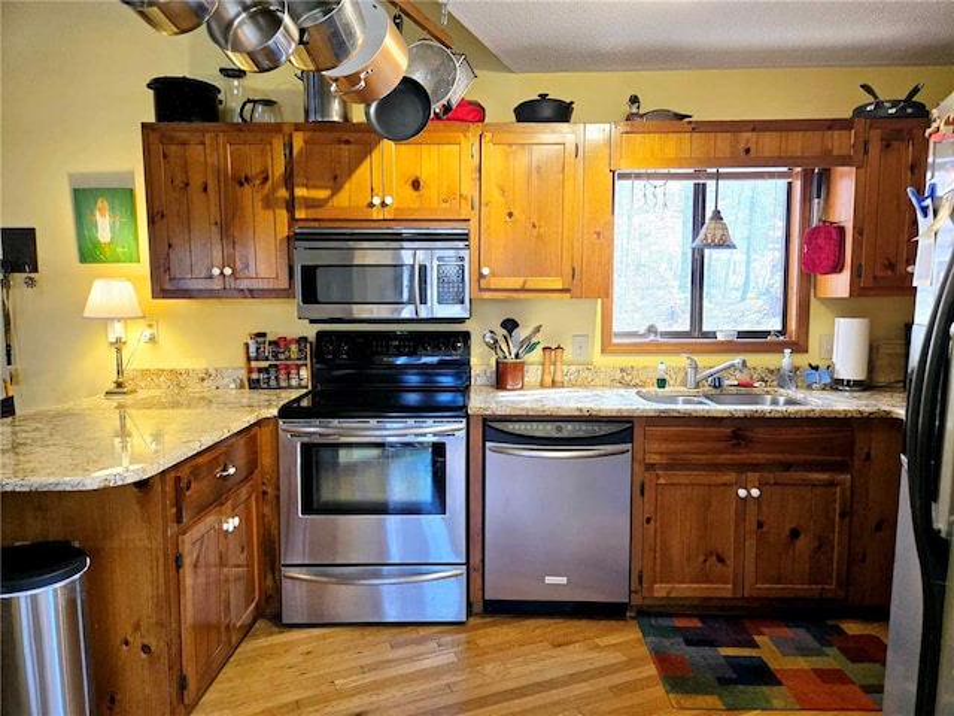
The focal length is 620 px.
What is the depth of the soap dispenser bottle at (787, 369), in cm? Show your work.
Endpoints: (787, 348), (787, 389)
Physical span ≈ 20.4 cm
Span in the image = 389 − 348 = 41 px
Distance from the camera = focal length × physical span ÷ span in the image = 620 × 20.4 ÷ 41 = 308.5 cm
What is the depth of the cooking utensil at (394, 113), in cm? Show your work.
Endpoints: (374, 132), (427, 90)
Physical span ≈ 26.2 cm
Span in the image = √((427 − 374)² + (132 − 90)²) = 68 px
Distance from the camera = focal length × physical span ÷ span in the image = 620 × 26.2 ÷ 68 = 238.9 cm
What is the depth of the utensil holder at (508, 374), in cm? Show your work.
Endpoints: (510, 359), (510, 390)
Physical span ≈ 15.2 cm
Span in the image = 390 − 359 = 31 px
Distance from the camera = focal length × physical span ÷ span in the image = 620 × 15.2 ÷ 31 = 304.0 cm
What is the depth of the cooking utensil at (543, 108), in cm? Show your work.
Endpoints: (513, 107), (574, 107)
Physical span ≈ 27.0 cm
Span in the image = 574 − 513 = 61 px
Distance from the camera = focal length × physical span ÷ span in the image = 620 × 27.0 ÷ 61 = 274.4 cm
